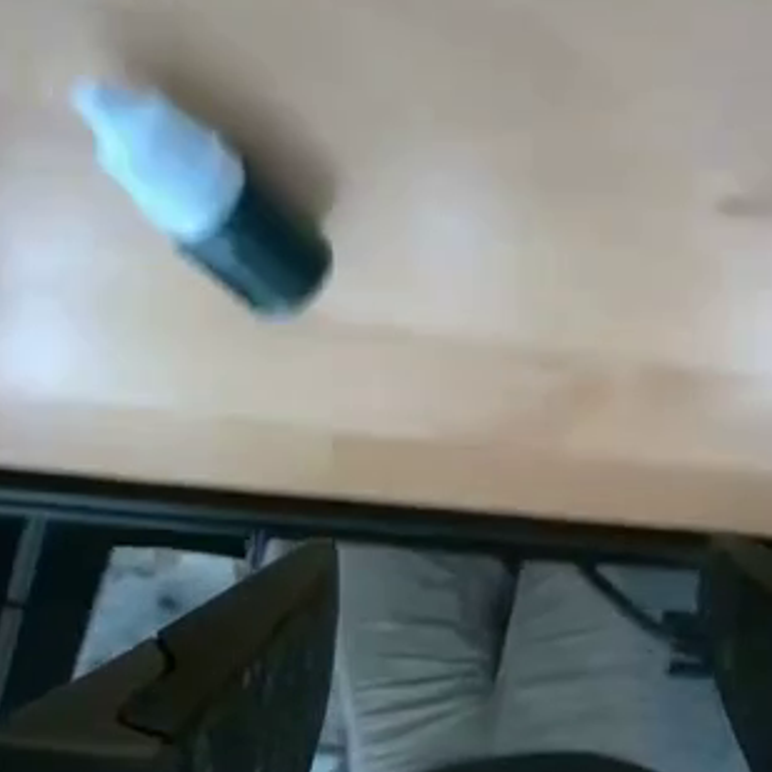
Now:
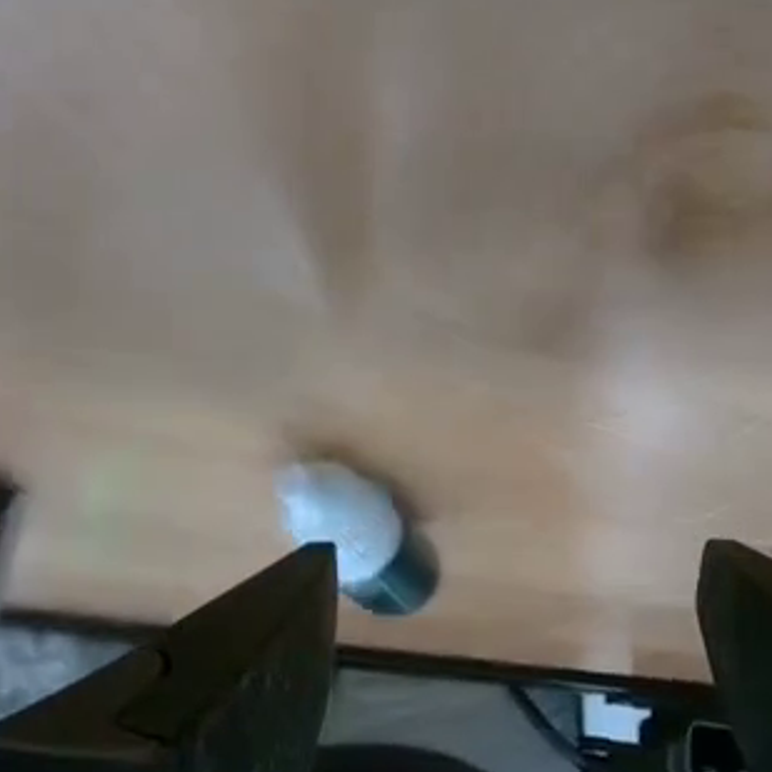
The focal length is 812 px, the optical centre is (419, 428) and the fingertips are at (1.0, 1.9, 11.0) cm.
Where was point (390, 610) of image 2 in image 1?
[259, 301]
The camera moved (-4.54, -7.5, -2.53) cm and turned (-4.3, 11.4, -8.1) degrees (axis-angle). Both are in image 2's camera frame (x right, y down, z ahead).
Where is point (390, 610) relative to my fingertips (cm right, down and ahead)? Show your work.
Same point in image 1: (259, 301)
Lens distortion: small
With the camera's turn undone = (259, 301) rotated by (4.3, -11.4, 8.1) degrees = (104, 193)
Parallax in y = 193 − 610 = -417 px
Pixels from centre = 193 − 428 = -235 px
Depth = (focal length × move down − pixels from centre × move ahead) ÷ parallax = (812 × (-7.5) − (-235) × (-2.53)) ÷ (-417) = (-6090 − 594.55) ÷ (-417) = -6684.55 ÷ (-417) = 16.0 cm
Right of the camera = (x − centre x) × depth ÷ focal length = (390 − 419) × 16.0 ÷ 812 = -0.6 cm
Down from the camera = (y − centre y) × depth ÷ focal length = (610 − 428) × 16.0 ÷ 812 = 3.6 cm
From the fingertips = (right, down, depth) − fingertips = (-0.6, 3.6, 16.0) − (1.0, 1.9, 11.0) = (-1.6, 1.7, 5.0) cm
Is that point where the fingertips would close? no
